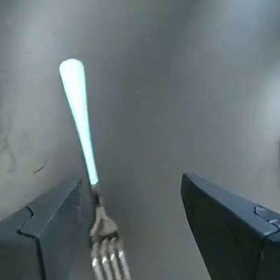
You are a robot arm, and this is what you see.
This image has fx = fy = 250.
### The tines at (107, 249): how far above or below the gripper axis, as the wrist camera sees it (m)?
down: 0.078

### Project the fingertip-to-tines at (107, 249) vector onto the approach axis: how long is it (m)?
0.046

### To grab the tines at (107, 249), do I steer left or right?
left

